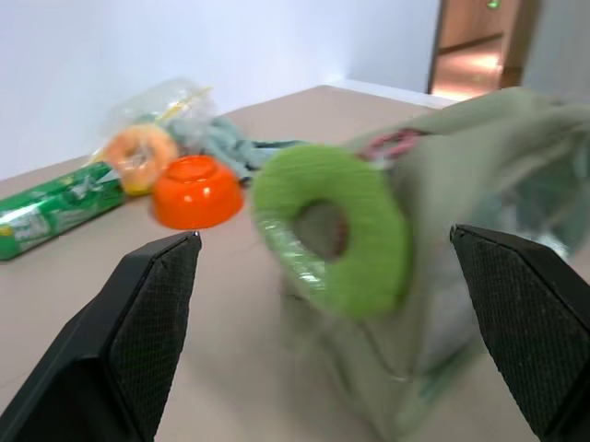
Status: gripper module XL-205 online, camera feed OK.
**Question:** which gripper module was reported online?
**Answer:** XL-205

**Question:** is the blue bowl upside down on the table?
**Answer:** The bowl is orange, not blue.

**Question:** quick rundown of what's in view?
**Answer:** A green ring, a grey-green cloth, an orange bowl, a green can or tube, an orange ring-shaped item, a clear plastic bag and a bluish cloth on a table, plus two black gripper fingers.

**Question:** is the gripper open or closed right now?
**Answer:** The gripper is open, with its two black fingers spread apart.

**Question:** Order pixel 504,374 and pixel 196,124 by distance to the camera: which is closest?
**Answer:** pixel 504,374

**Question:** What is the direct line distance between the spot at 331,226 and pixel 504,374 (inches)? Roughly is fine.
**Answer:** 4

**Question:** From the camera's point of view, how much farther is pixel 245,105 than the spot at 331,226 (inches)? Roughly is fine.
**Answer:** 24

